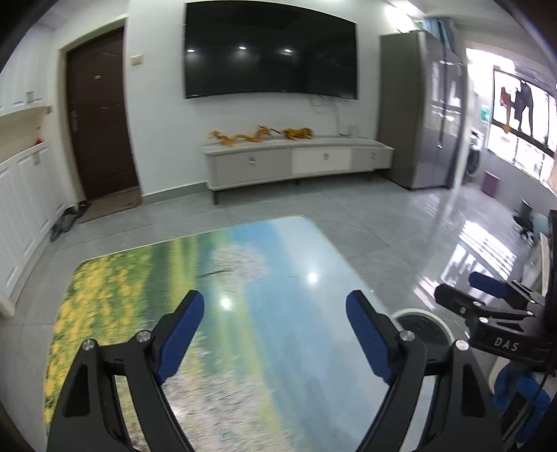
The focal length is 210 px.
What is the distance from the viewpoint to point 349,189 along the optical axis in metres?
1.82

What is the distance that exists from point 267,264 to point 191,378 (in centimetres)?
23.1

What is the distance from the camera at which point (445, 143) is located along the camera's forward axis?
66.68 inches

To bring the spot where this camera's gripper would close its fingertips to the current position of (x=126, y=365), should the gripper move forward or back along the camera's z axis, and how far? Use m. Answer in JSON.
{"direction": "back", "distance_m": 0.079}

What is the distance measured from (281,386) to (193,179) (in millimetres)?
1794

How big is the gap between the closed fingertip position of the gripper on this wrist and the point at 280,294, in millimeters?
197

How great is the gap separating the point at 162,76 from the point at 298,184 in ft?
4.96

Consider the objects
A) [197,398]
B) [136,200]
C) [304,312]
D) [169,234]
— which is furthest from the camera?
[136,200]

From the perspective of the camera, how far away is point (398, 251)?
1.12 meters

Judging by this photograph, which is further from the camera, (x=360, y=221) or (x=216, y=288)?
(x=360, y=221)

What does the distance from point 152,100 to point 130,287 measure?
5.224 feet

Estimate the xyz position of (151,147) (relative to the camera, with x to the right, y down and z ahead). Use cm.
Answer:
(-100.6, -70.0, 142.1)

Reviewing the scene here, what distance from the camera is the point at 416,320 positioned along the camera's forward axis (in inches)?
19.21

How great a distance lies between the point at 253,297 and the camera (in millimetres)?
315

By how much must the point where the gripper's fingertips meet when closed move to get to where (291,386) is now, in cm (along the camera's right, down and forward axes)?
(1.8, 14.2, 7.1)

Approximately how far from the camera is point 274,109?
62.72 inches

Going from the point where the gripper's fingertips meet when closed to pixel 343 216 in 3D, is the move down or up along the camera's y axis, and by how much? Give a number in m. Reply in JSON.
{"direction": "up", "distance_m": 0.156}

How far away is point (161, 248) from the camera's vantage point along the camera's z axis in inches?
16.19

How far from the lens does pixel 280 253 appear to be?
1.300ft

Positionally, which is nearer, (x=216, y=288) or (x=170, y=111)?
(x=216, y=288)

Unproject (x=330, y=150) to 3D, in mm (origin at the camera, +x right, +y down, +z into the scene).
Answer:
(464, -716, 1677)

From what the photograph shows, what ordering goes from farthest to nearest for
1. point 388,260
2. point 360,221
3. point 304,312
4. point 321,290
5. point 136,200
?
point 136,200, point 360,221, point 388,260, point 321,290, point 304,312

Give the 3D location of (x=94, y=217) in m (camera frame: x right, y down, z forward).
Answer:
(-1.735, -0.162, 1.503)

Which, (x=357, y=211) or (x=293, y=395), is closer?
(x=293, y=395)

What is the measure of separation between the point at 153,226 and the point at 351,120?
2068 millimetres

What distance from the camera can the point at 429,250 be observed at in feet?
3.68

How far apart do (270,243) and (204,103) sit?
151.2 cm
